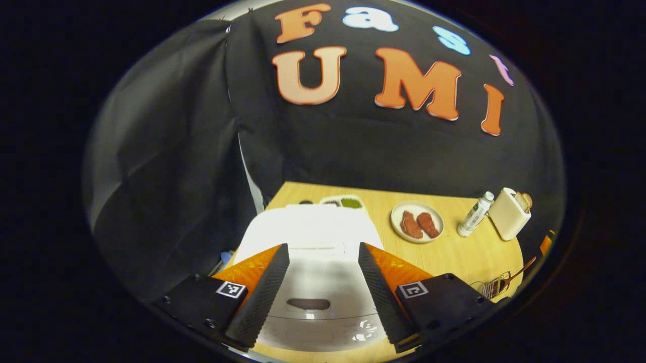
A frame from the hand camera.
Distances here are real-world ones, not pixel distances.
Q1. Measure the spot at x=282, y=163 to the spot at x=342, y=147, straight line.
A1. 37.9 cm

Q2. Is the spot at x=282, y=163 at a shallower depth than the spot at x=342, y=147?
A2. Nope

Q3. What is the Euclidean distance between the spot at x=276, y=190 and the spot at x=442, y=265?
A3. 94.3 cm

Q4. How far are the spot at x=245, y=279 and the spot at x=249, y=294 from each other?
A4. 1.6 cm

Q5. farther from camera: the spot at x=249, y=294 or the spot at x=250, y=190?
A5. The spot at x=250, y=190

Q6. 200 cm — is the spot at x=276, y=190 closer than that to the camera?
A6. Yep

